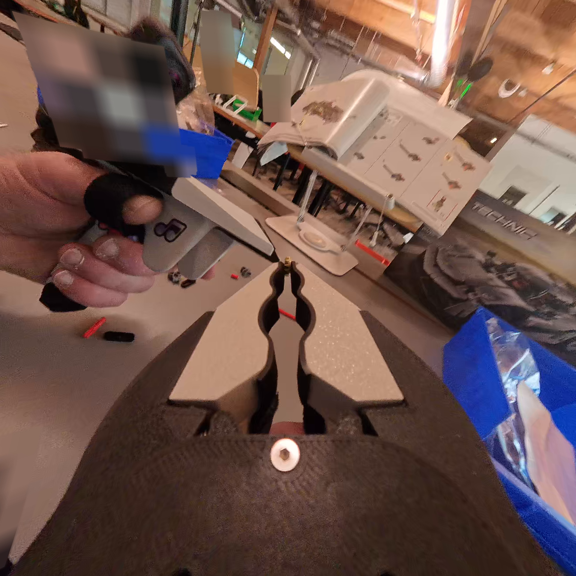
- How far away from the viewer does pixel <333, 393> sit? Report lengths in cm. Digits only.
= 6.6
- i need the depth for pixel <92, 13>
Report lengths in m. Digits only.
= 4.615
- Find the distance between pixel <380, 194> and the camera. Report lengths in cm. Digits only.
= 44.7
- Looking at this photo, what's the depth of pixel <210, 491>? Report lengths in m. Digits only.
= 0.044
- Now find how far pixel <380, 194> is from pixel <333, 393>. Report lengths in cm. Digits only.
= 45.9
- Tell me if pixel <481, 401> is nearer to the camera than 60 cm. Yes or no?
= Yes
